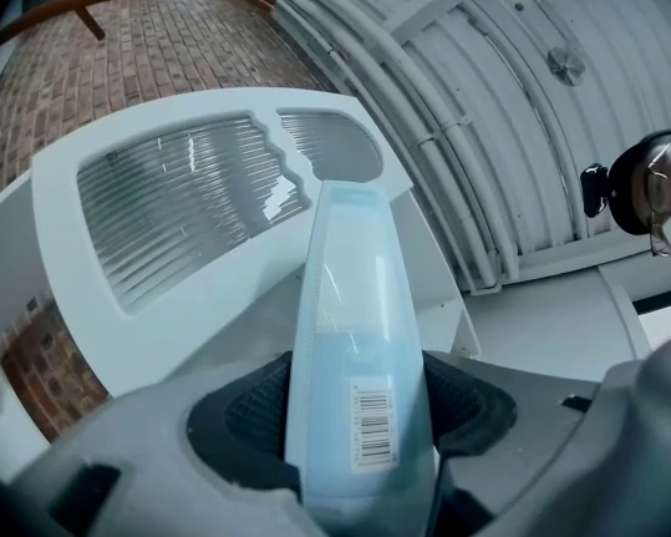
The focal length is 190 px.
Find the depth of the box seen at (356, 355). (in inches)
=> That's 3.1in.
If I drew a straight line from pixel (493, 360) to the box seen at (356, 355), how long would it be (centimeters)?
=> Close to 120.4cm.
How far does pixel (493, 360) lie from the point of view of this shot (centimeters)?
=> 77.7cm.
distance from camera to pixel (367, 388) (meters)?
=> Estimated at 0.071m.
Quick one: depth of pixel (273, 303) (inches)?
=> Around 17.2in.
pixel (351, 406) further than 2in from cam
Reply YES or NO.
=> YES
